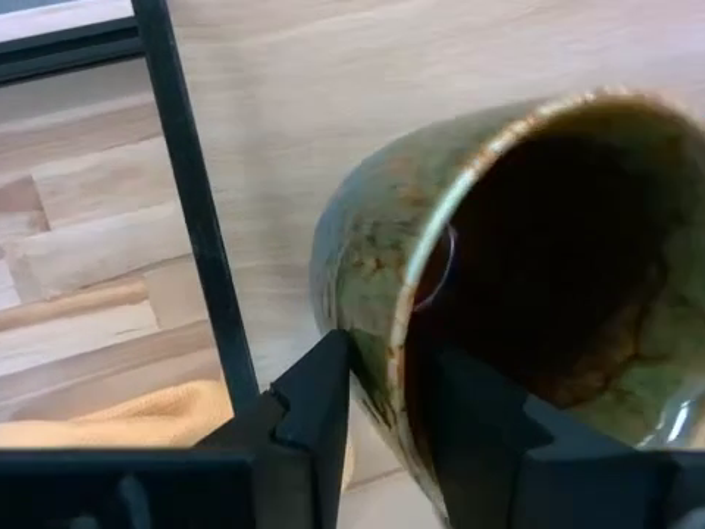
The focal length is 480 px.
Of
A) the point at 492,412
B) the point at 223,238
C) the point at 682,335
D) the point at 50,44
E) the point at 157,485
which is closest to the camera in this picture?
the point at 157,485

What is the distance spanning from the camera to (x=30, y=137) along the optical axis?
32.7cm

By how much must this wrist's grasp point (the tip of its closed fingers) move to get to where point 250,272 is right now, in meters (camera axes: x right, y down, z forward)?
(-0.056, -0.016, 0.112)

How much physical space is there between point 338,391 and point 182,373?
319mm

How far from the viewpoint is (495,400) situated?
0.236 feet

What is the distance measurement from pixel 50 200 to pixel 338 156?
236mm

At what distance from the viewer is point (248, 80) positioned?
0.713 feet

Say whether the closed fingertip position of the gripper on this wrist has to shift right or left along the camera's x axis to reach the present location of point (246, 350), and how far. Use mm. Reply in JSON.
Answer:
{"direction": "left", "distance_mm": 58}

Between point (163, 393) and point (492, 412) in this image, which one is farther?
point (163, 393)

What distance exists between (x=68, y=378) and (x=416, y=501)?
30.1cm

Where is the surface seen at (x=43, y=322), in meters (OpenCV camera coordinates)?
(-0.227, 0.043, 0.341)

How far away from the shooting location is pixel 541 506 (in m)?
0.05

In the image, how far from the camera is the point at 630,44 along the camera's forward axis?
0.829ft

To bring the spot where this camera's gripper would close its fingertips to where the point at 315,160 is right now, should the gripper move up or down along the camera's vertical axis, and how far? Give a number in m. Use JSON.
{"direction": "up", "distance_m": 0.069}

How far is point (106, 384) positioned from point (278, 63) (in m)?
0.27

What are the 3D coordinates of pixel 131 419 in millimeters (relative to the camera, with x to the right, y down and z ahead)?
(-154, 108, 326)

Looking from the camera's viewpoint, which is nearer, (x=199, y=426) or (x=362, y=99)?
(x=362, y=99)

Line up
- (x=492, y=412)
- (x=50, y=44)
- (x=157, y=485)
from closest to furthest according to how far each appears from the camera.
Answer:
(x=157, y=485)
(x=492, y=412)
(x=50, y=44)

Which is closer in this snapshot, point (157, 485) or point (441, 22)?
point (157, 485)

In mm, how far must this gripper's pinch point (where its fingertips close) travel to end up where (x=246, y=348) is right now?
131

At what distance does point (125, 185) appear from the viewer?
13.57 inches

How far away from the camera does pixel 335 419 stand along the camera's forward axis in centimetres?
7.4

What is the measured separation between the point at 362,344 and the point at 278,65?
169mm

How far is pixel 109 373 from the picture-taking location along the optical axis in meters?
0.35

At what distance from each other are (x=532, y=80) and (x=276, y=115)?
13.1 centimetres

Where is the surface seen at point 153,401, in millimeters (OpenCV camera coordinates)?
(-150, 103, 353)

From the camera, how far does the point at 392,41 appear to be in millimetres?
228
